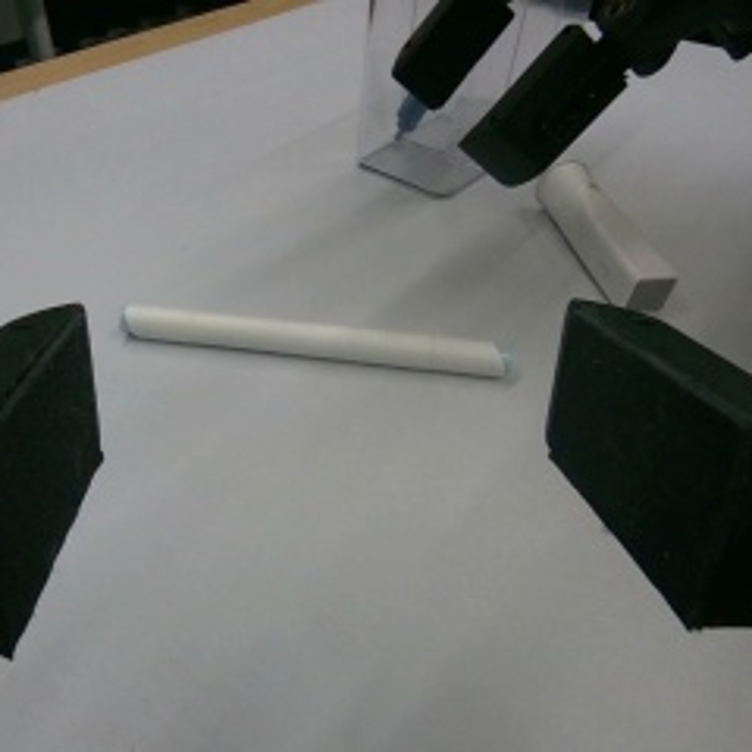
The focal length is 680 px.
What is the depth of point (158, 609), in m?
0.19
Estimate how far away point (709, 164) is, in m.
0.38
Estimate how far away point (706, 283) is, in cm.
29.8
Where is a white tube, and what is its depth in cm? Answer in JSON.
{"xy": [314, 339], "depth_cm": 25.7}
